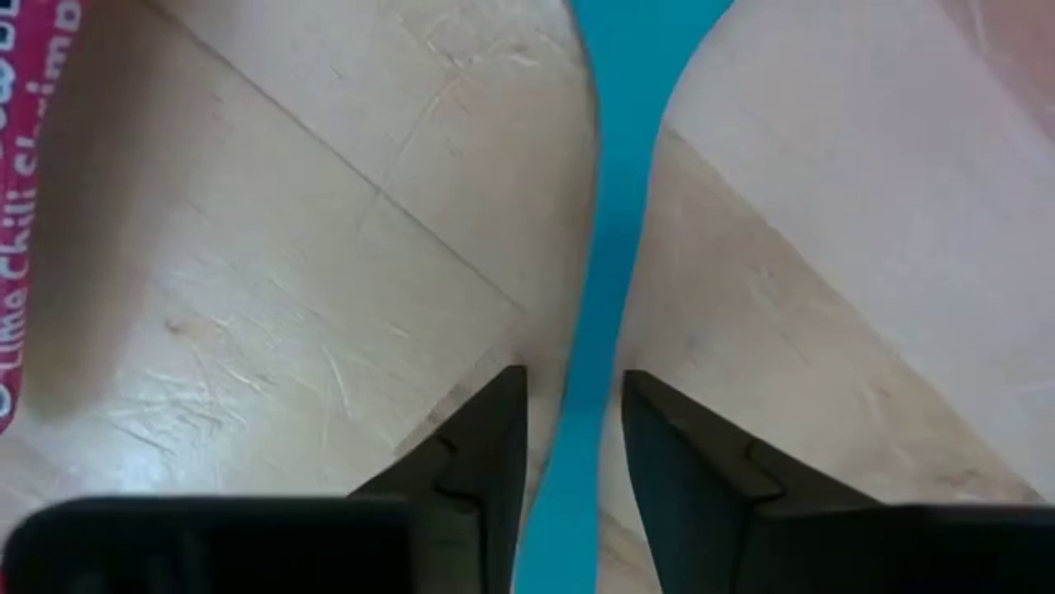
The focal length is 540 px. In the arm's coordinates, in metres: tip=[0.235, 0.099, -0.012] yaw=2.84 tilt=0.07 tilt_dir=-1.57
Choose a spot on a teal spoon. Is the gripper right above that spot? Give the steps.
Teal spoon: at (643, 33)
Going straight down, the gripper lands at: (580, 384)
Error right in the picture ≈ 0.010 m
Error up in the picture ≈ 0.067 m
Picture right, in the arm's axes = (cos(yaw), sin(yaw)) = (cos(2.84), sin(2.84)) = (-0.955, 0.297)
Picture up, in the arm's axes = (-sin(yaw), cos(yaw)) = (-0.297, -0.955)
Move = error right · picture right + error up · picture up = 0.010 · (-0.955, 0.297) + 0.067 · (-0.297, -0.955) = (-0.029, -0.061) m
Target = tip + move = (0.235, 0.099) + (-0.029, -0.061) = (0.206, 0.038) m
Length of the move = √((-0.029)² + (-0.061)²) = 0.068 m
Lined up (within 0.02 m)? 0.068 ≥ 0.02, so no
